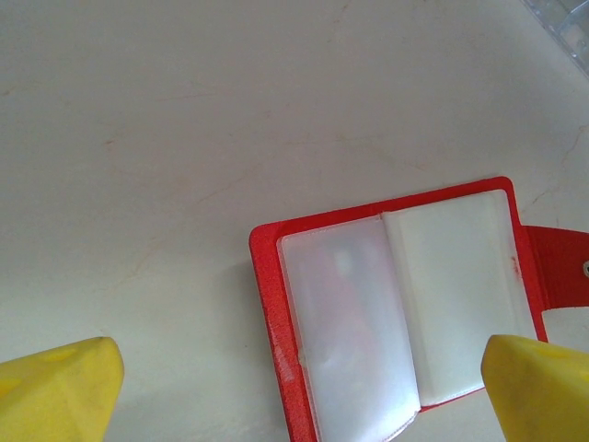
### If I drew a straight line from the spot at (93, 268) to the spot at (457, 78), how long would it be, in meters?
0.208 meters

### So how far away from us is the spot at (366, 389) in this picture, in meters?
0.166 meters

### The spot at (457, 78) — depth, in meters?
0.202 meters

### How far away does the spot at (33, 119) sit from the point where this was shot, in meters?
0.148 meters

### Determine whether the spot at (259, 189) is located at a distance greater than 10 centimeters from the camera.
yes

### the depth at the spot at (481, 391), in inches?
7.5 inches

